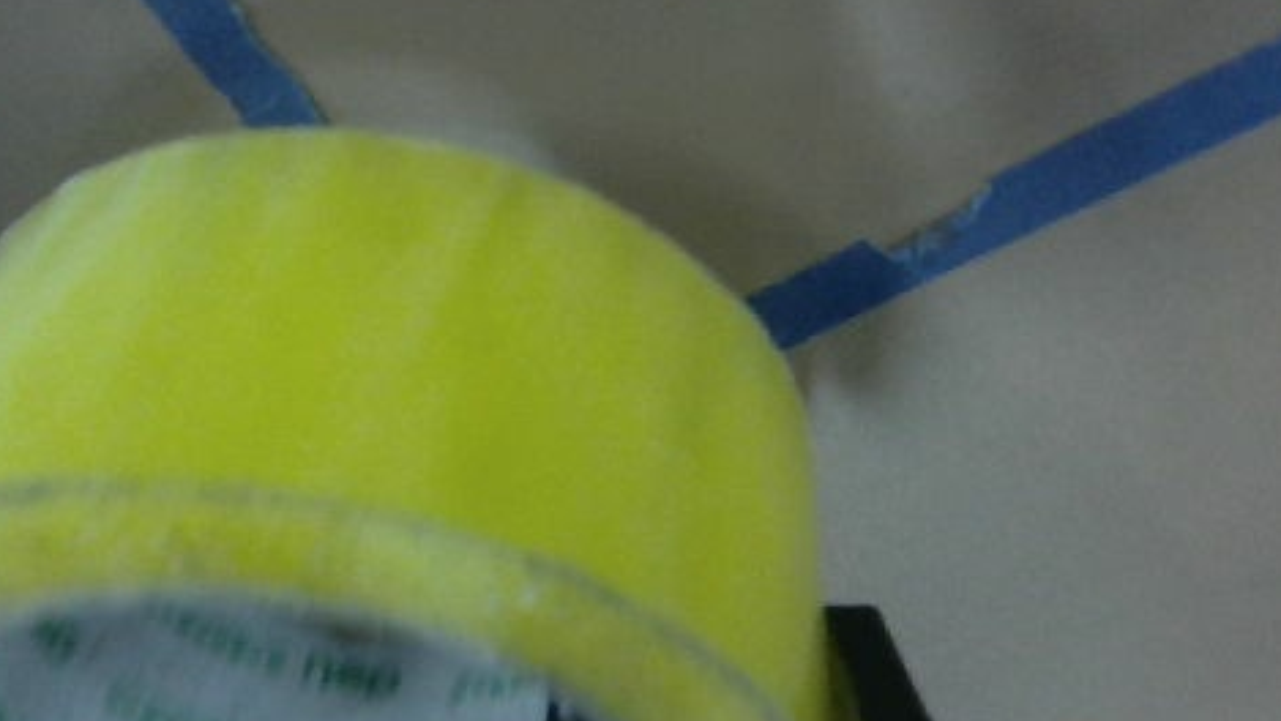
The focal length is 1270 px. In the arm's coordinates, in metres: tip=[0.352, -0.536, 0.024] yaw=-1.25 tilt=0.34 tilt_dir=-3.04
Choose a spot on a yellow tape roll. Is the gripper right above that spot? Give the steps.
Yellow tape roll: pixel (361, 378)
Spot straight below the gripper: (719, 683)
Gap right in the image ≈ -0.030 m
Gap up in the image ≈ 0.065 m
Image right, in the arm's axes = (cos(yaw), sin(yaw)) = (cos(-1.25), sin(-1.25)) = (0.315, -0.949)
Image up, in the arm's axes = (-sin(yaw), cos(yaw)) = (0.949, 0.315)
Move = gap right · image right + gap up · image up = -0.030 · (0.315, -0.949) + 0.065 · (0.949, 0.315) = (0.052, 0.049) m
Goal = tip + move = (0.352, -0.536) + (0.052, 0.049) = (0.404, -0.487) m
Length of the move = √(0.052² + 0.049²) = 0.071 m
Lined up (within 0.02 m)? 0.071 ≥ 0.02, so no
